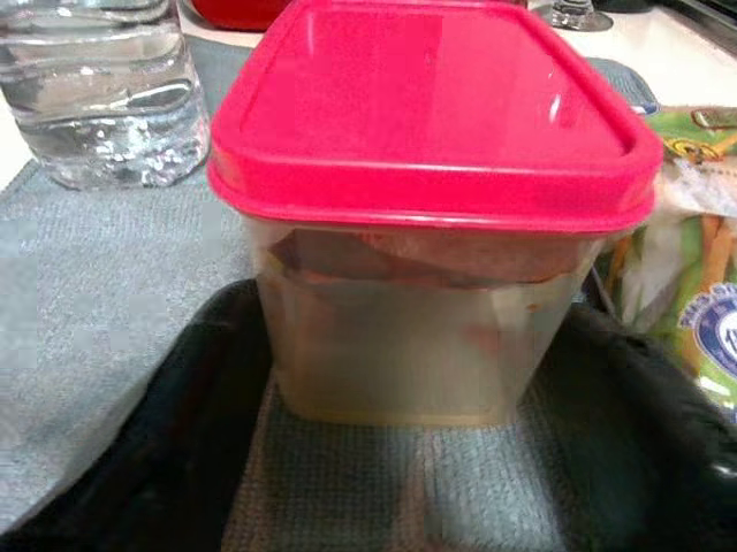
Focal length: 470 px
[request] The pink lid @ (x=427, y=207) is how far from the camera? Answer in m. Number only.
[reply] 0.06
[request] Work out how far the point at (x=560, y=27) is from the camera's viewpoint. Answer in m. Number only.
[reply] 0.34
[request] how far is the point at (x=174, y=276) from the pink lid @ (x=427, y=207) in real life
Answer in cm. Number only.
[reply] 9
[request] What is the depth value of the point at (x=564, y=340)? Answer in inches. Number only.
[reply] 3
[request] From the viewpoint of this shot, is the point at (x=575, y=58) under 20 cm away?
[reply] Yes.
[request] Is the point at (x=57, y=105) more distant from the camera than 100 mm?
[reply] Yes.
